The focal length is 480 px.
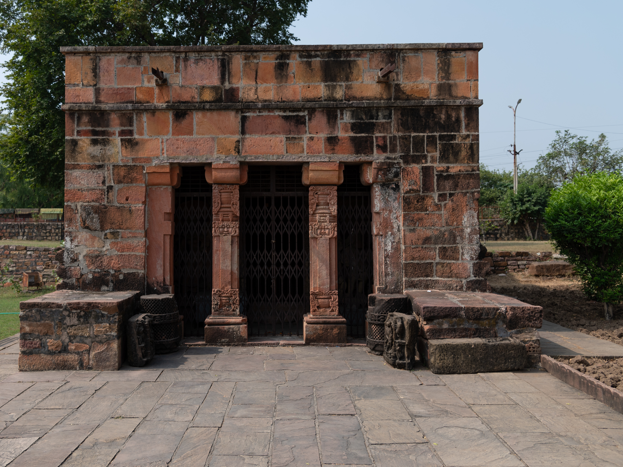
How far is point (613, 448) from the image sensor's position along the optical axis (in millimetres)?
3594

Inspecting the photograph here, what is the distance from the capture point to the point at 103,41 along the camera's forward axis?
48.1 feet

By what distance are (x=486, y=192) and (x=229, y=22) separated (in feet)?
65.8

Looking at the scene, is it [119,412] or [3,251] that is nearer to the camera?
[119,412]

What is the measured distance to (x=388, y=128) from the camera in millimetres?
6611

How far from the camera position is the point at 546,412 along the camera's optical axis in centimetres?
427

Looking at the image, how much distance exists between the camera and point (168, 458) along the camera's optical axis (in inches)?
127

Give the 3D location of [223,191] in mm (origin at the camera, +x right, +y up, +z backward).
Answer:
(-1202, 570, -6495)

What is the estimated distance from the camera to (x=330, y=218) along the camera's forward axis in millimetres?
6624

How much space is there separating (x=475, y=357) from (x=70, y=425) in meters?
4.02

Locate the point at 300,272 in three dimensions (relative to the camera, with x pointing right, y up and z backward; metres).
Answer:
(-0.18, -0.58, -7.28)

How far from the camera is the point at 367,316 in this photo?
6.21 meters

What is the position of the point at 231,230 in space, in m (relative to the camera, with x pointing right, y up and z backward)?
(-1.09, 0.05, -6.50)

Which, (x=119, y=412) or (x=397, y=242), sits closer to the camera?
(x=119, y=412)

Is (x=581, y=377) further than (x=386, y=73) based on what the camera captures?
No

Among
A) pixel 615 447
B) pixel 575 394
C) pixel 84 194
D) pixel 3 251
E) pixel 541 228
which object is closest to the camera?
pixel 615 447

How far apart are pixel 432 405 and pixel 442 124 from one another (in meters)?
3.80

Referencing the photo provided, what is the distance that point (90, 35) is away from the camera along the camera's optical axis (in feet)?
47.2

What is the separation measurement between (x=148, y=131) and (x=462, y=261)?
4578mm

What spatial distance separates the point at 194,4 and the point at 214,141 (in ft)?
37.9

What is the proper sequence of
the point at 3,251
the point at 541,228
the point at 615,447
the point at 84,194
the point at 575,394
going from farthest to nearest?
the point at 541,228
the point at 3,251
the point at 84,194
the point at 575,394
the point at 615,447

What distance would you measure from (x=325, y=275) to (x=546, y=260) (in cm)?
1025

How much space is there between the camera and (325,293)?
6.61m
